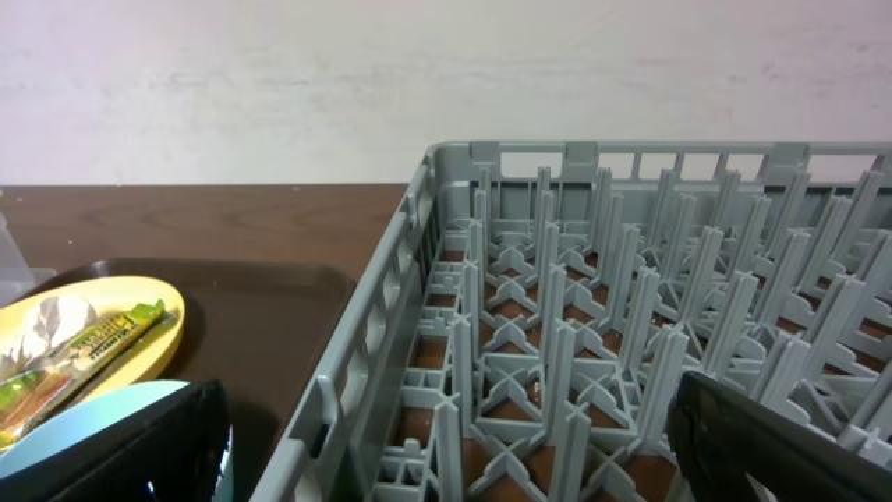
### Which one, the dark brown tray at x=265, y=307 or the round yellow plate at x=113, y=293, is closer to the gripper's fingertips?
the dark brown tray

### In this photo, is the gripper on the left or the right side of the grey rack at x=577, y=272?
left

